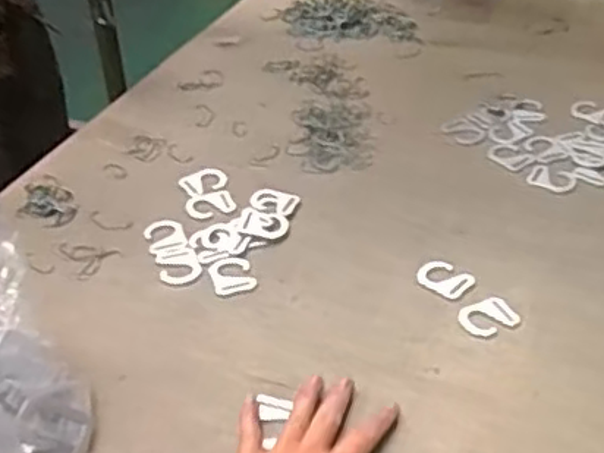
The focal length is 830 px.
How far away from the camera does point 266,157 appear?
0.874 m

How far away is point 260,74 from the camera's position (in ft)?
3.329

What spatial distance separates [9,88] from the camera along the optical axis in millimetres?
1084

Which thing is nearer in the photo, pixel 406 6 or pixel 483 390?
pixel 483 390

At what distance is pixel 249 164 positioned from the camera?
0.864 m

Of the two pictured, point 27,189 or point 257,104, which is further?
point 257,104

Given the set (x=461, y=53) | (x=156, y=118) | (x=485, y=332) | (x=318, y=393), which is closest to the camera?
(x=318, y=393)

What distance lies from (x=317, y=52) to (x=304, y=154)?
23.8 centimetres

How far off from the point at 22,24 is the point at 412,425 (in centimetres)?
77.2

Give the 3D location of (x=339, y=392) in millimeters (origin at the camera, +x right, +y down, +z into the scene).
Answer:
(27, 120, 592)

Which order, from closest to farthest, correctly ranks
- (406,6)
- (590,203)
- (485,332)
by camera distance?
(485,332) → (590,203) → (406,6)

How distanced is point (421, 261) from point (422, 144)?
0.195 m

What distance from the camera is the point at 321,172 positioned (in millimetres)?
851

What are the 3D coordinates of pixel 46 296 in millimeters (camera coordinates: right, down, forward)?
(-219, 61, 705)

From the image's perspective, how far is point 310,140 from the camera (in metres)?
0.893

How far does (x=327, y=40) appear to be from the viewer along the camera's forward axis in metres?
1.092

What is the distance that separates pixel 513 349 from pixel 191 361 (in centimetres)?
25.2

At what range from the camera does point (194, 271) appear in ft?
2.391

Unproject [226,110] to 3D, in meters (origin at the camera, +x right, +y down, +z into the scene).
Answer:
(-0.085, -0.130, 0.947)

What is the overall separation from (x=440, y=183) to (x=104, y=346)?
0.368 metres

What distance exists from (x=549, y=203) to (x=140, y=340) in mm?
406

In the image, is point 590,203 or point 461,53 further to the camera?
point 461,53

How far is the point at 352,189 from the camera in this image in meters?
0.824
